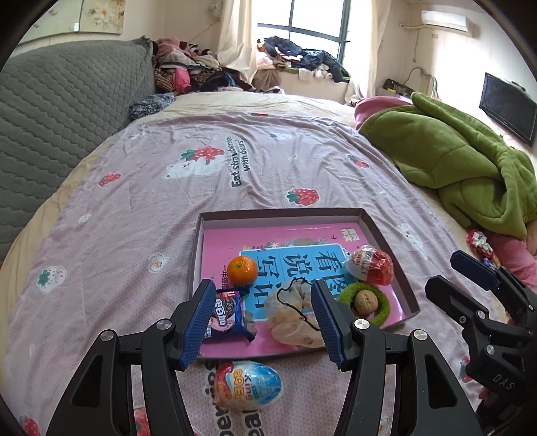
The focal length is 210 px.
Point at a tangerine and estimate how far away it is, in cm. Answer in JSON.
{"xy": [242, 270], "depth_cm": 25.6}
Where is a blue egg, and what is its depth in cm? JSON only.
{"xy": [248, 386], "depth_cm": 14.5}
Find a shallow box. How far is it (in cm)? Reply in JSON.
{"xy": [362, 235], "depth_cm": 35.3}
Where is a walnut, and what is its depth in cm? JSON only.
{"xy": [367, 302], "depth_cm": 23.2}
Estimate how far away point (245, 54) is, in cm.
164.9
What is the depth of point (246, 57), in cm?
168.7
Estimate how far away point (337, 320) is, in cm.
8.0
